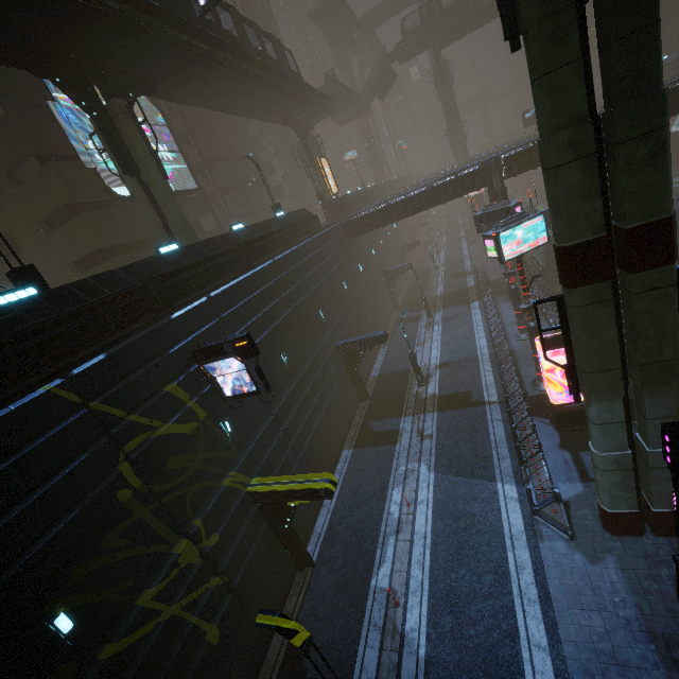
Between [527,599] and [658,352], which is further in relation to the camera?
[527,599]

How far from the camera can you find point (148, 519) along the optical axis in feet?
32.2

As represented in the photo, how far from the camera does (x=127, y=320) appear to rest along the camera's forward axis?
442 inches

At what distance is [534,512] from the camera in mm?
12953

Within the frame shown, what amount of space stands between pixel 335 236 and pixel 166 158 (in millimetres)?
15031

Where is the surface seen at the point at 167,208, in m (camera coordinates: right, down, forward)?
(-8.78, -6.68, 17.30)

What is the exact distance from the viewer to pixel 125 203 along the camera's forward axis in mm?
25156

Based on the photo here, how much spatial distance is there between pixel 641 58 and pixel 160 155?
30273 millimetres

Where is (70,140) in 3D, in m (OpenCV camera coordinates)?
(-16.61, -12.29, 20.97)

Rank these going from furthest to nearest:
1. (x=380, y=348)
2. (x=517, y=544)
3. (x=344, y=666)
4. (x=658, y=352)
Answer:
(x=380, y=348) > (x=517, y=544) > (x=344, y=666) > (x=658, y=352)

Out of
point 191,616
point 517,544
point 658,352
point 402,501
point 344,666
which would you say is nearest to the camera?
point 658,352

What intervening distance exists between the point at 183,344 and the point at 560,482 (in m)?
15.7

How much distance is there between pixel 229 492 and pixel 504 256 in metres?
15.5

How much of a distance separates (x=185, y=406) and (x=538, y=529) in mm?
13506

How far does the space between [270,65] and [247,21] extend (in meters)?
3.05

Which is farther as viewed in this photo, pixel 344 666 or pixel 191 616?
pixel 344 666

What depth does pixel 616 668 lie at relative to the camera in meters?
8.79

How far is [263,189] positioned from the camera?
40906mm

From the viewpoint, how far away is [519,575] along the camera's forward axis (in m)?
11.5

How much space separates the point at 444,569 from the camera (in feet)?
41.2

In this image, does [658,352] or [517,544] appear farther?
[517,544]

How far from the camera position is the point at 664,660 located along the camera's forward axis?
8.61 meters

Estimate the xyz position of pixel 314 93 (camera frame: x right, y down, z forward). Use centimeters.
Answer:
(-251, -2473, 3419)
